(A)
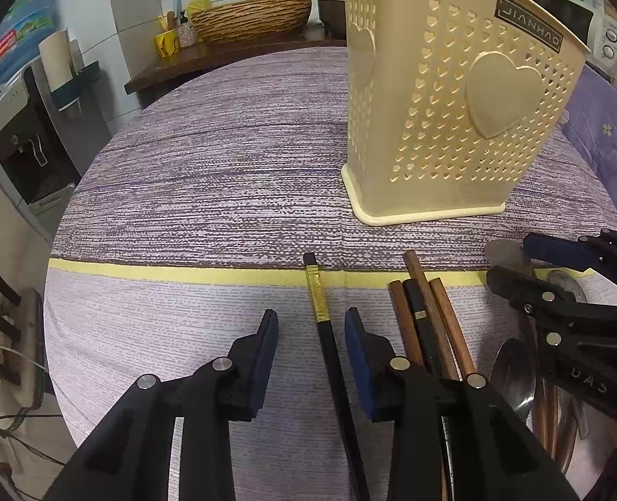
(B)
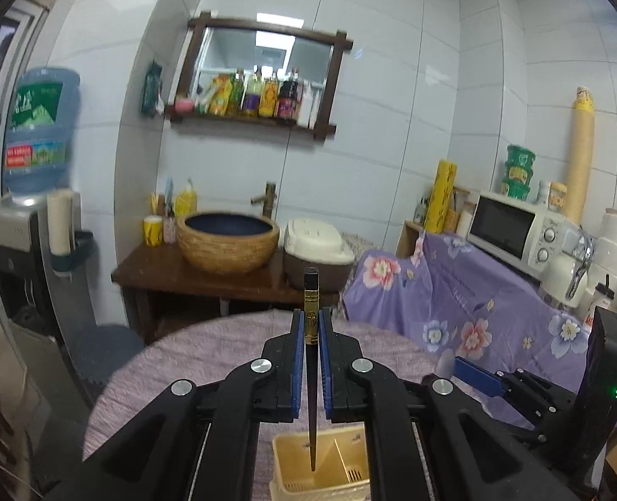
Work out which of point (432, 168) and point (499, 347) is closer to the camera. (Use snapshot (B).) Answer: That's point (499, 347).
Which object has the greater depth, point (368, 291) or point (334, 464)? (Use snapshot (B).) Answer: It would be point (368, 291).
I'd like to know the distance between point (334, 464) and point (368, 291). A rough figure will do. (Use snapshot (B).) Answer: 0.67 m or so.
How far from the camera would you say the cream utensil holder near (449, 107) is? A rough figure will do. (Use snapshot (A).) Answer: 0.09 m.
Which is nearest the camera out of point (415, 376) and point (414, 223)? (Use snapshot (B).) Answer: Point (415, 376), it seems.
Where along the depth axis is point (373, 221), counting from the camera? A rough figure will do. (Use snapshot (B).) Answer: 1.31 m or so.
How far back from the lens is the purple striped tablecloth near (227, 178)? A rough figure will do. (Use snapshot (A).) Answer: About 0.19 m.
